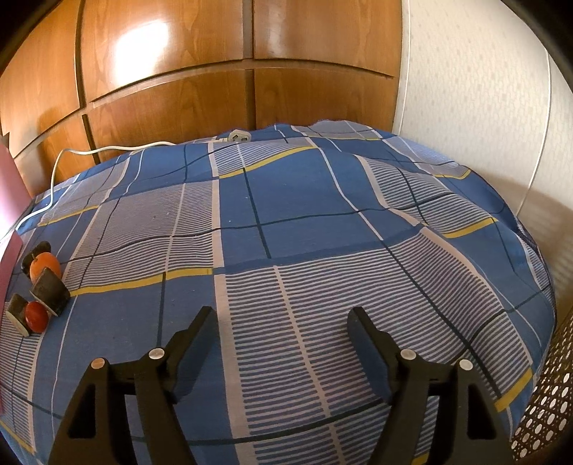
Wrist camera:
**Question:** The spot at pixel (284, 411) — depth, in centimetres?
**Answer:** 8.0 centimetres

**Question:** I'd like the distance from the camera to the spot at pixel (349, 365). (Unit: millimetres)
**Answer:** 98 millimetres

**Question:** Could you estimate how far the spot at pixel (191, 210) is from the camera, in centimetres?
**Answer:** 20.5 centimetres

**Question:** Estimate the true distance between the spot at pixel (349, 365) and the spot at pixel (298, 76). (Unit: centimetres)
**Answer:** 51.3 centimetres

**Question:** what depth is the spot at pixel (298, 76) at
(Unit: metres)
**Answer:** 0.368 metres

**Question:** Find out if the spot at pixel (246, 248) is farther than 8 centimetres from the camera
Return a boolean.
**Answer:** true

